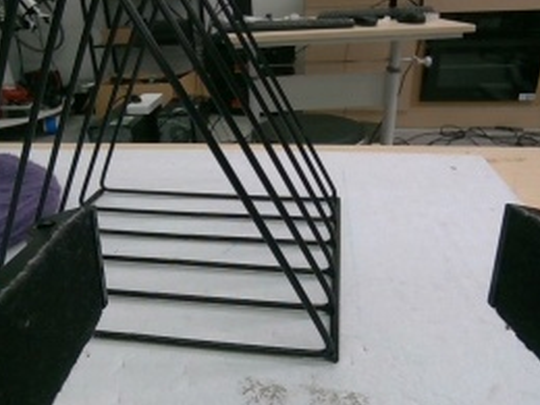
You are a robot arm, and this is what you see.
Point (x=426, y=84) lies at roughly 2.45 metres from the camera.
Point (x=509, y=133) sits 2.37 metres from the camera.
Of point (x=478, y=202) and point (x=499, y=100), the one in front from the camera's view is point (x=478, y=202).
